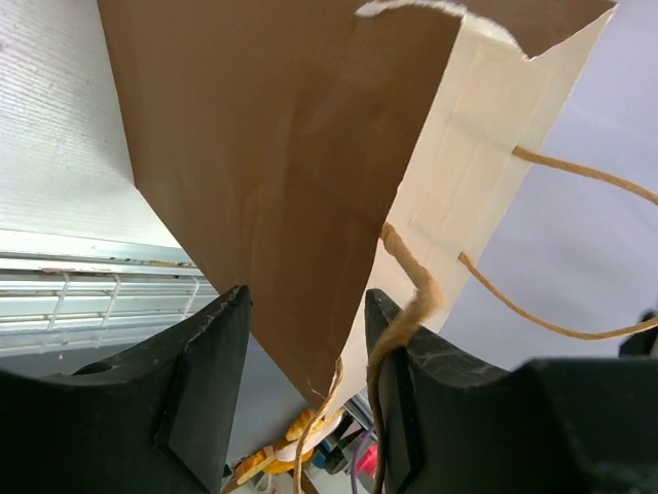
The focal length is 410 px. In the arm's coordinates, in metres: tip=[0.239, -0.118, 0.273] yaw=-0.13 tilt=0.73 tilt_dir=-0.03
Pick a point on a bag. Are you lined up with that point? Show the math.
Bag: pixel (291, 126)
Going straight down, the gripper lands at: (69, 72)
Gap right in the image ≈ 0.029 m
Gap up in the image ≈ 0.040 m (measured in the arm's xy plane; from this camera angle, the point appears below the landing spot)
Image right, in the arm's axes = (cos(yaw), sin(yaw)) = (cos(-0.13), sin(-0.13)) = (0.992, -0.130)
Image up, in the arm's axes = (-sin(yaw), cos(yaw)) = (0.130, 0.992)
Move = gap right · image right + gap up · image up = 0.029 · (0.992, -0.130) + 0.040 · (0.130, 0.992) = (0.034, 0.036) m
Goal = tip + move = (0.239, -0.118) + (0.034, 0.036) = (0.273, -0.082) m
Length of the move = √(0.034² + 0.036²) = 0.050 m
Lined up (within 0.02 m)? 0.050 ≥ 0.02, so no
